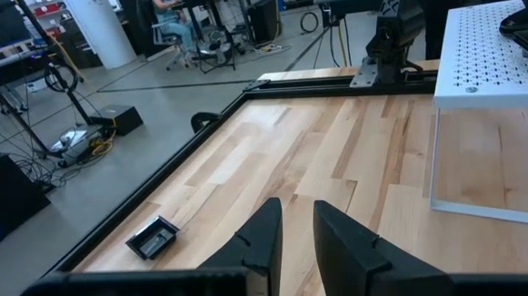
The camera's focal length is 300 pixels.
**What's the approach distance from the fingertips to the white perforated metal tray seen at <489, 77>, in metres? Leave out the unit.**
0.197

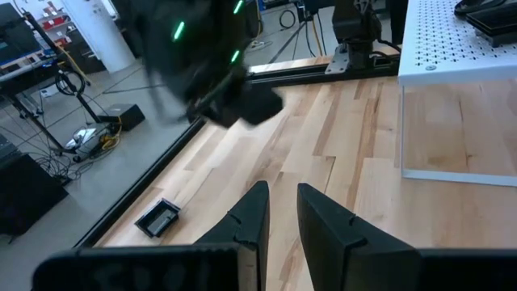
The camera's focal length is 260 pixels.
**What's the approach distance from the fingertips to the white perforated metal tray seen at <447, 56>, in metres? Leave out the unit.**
0.200

